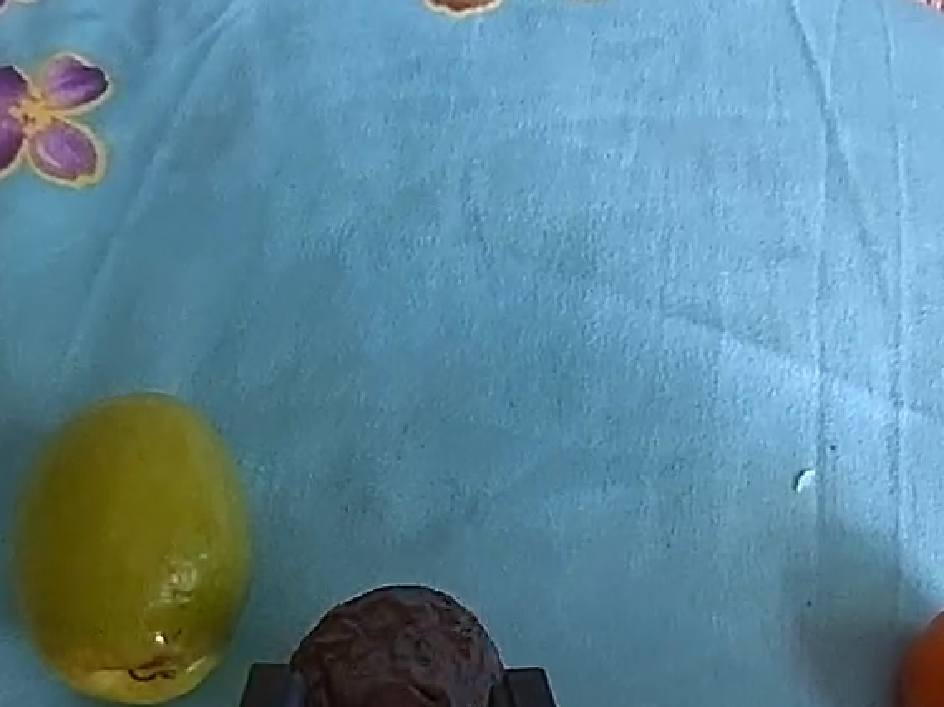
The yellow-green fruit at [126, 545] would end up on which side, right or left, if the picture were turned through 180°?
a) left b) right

b

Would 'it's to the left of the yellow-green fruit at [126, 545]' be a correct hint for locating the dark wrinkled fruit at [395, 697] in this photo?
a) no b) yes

a

